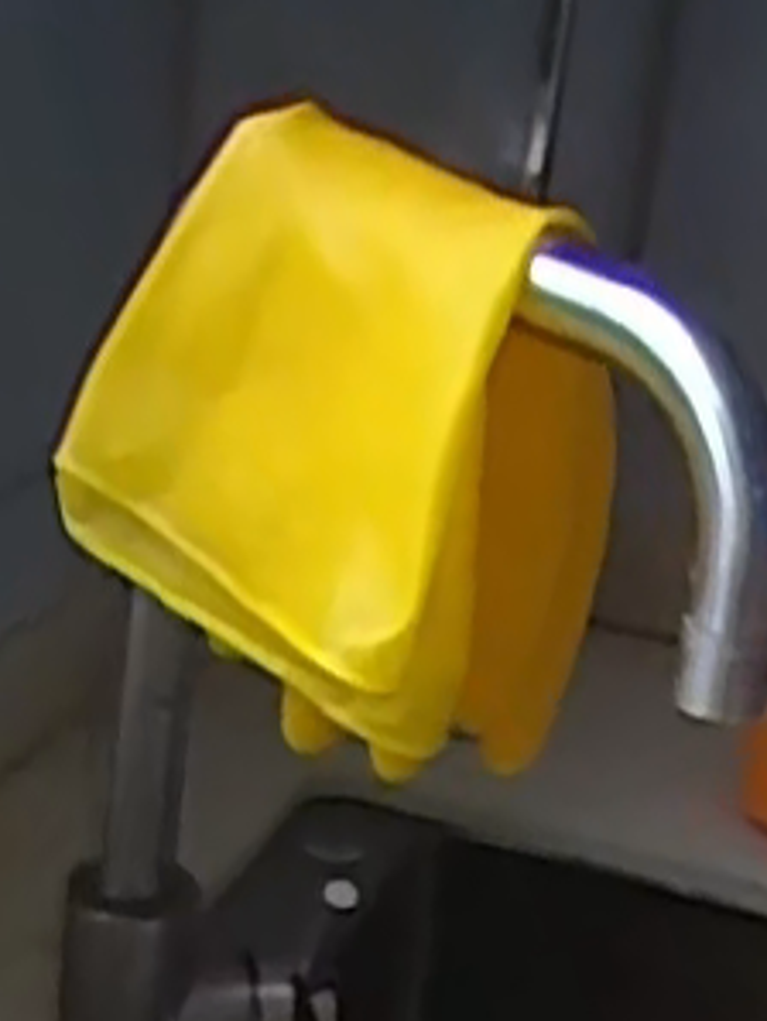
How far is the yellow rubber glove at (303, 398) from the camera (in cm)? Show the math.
Opposite edges: (529, 201), (297, 750)
Physical size ≈ 14.8 cm
Apparent size = √((529 − 297)² + (750 − 201)²) = 596 px
Focal length ≈ 2080 px
Depth = focal length × physical size / apparent size = 2080 × 14.8 / 596 = 51.7 cm
